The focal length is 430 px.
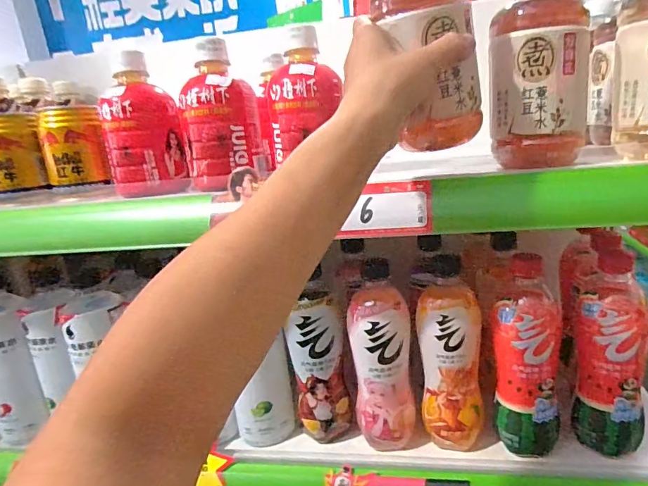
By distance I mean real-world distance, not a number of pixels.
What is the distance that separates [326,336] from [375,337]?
0.189 ft

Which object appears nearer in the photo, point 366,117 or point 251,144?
point 366,117

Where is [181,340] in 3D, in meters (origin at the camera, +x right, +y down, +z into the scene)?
(-0.069, 0.048, 0.220)

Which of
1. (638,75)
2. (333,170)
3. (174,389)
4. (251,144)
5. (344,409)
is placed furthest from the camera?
(344,409)

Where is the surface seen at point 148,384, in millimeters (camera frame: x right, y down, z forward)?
(-82, 67, 212)

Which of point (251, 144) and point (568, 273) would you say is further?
point (568, 273)

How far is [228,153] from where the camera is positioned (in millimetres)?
403

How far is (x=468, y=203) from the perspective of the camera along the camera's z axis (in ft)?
1.123

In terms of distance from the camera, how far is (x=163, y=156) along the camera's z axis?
1.434 ft

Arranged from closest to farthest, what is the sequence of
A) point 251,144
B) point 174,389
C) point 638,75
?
point 174,389
point 638,75
point 251,144

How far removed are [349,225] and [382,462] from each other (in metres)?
0.278

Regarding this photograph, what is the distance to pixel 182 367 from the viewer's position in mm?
217

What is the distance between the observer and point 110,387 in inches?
8.20

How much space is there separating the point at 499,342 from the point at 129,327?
34.2 centimetres

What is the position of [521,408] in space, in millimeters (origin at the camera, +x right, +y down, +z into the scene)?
(199, 166, 415)

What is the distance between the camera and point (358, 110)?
0.261 metres

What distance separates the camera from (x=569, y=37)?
0.303 metres

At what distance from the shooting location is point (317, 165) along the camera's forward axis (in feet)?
0.825

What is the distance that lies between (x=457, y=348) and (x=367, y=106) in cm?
26.9

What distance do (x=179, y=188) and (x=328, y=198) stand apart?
25.7 cm

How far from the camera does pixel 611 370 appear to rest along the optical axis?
39.5cm

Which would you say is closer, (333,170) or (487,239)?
(333,170)

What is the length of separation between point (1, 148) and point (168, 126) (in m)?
0.181
